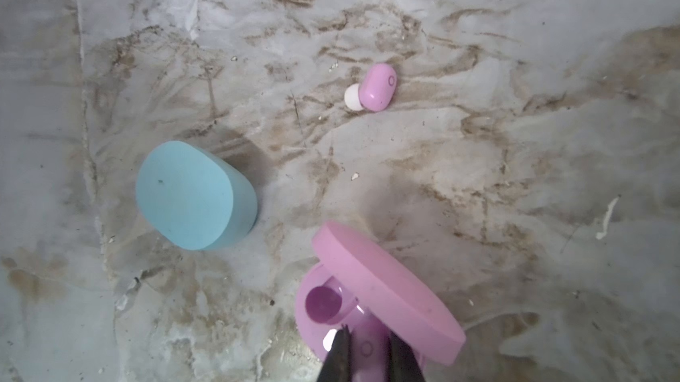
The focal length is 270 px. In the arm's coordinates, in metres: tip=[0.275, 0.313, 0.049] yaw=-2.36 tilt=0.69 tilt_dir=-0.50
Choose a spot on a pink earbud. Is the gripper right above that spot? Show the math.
Pink earbud: pixel (368, 362)
Going straight down, the gripper lands at: (367, 344)
Gap right in the image ≈ 0.003 m
Gap up in the image ≈ -0.001 m
Image right, in the arm's axes = (cos(yaw), sin(yaw)) = (cos(-2.36), sin(-2.36)) = (-0.710, -0.704)
Image up, in the arm's axes = (-sin(yaw), cos(yaw)) = (0.704, -0.710)
Move = gap right × image right + gap up × image up = 0.003 × (-0.710, -0.704) + (-0.001) × (0.704, -0.710) = (-0.003, -0.001) m
Target = tip + move = (0.275, 0.313) + (-0.003, -0.001) = (0.272, 0.312) m
Length of the move = √((-0.003)² + (-0.001)²) = 0.003 m
Lined up (within 0.02 m)? 0.003 < 0.02, so yes
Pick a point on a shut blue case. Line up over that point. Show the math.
Shut blue case: pixel (195, 196)
Going straight down, the gripper lands at: (367, 344)
Gap right in the image ≈ -0.083 m
Gap up in the image ≈ 0.053 m
Image right, in the arm's axes = (cos(yaw), sin(yaw)) = (cos(-2.36), sin(-2.36)) = (-0.710, -0.704)
Image up, in the arm's axes = (-sin(yaw), cos(yaw)) = (0.704, -0.710)
Move = gap right × image right + gap up × image up = -0.083 × (-0.710, -0.704) + 0.053 × (0.704, -0.710) = (0.096, 0.021) m
Target = tip + move = (0.275, 0.313) + (0.096, 0.021) = (0.371, 0.334) m
Length of the move = √(0.096² + 0.021²) = 0.098 m
Lined up before moving (within 0.02 m)? 0.098 ≥ 0.02, so no
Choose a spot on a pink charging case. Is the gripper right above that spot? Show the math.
Pink charging case: pixel (387, 285)
Going straight down, the gripper lands at: (367, 344)
Gap right in the image ≈ 0.011 m
Gap up in the image ≈ 0.021 m
Image right, in the arm's axes = (cos(yaw), sin(yaw)) = (cos(-2.36), sin(-2.36)) = (-0.710, -0.704)
Image up, in the arm's axes = (-sin(yaw), cos(yaw)) = (0.704, -0.710)
Move = gap right × image right + gap up × image up = 0.011 × (-0.710, -0.704) + 0.021 × (0.704, -0.710) = (0.007, -0.023) m
Target = tip + move = (0.275, 0.313) + (0.007, -0.023) = (0.282, 0.290) m
Length of the move = √(0.007² + (-0.023)²) = 0.024 m
Lined up (within 0.02 m)? 0.024 ≥ 0.02, so no
